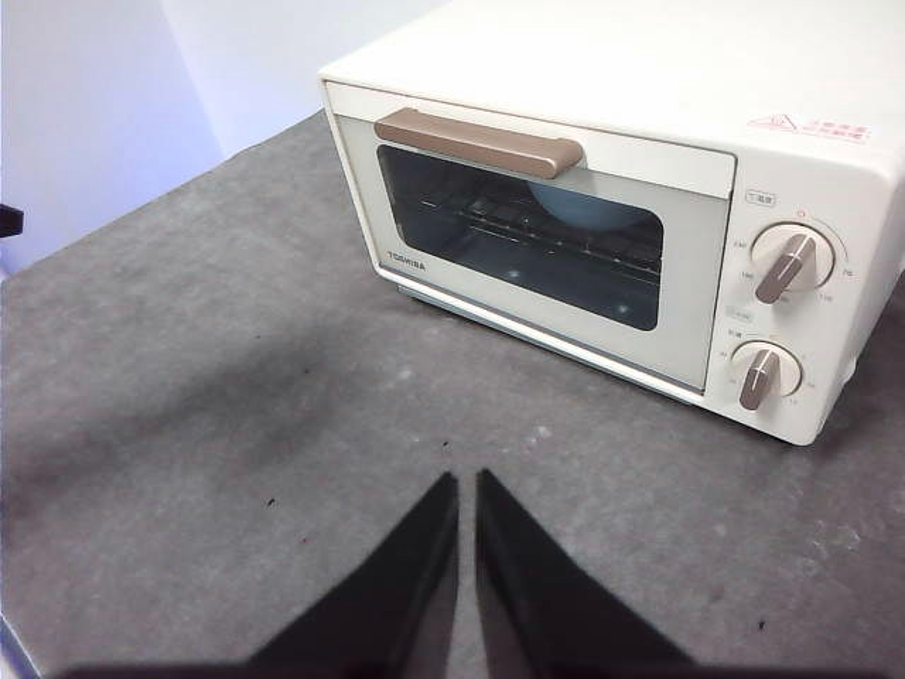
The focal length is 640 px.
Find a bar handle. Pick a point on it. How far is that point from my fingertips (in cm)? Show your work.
Where the fingertips would meet: at (468, 490), depth ≈ 12.3 cm
Bar handle: at (539, 156), depth ≈ 33.2 cm
Forward = object depth - fingertip depth = 33.2 - 12.3 = 20.9 cm
Right of the fingertips ≈ 3.8 cm
Down from the fingertips ≈ -12.4 cm
Total distance = √(forward² + right² + down²) = √(20.9² + 3.8² + (-12.4)²) = 24.6 cm
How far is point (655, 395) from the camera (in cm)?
44.9
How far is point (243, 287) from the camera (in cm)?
62.5
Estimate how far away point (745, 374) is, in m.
0.360
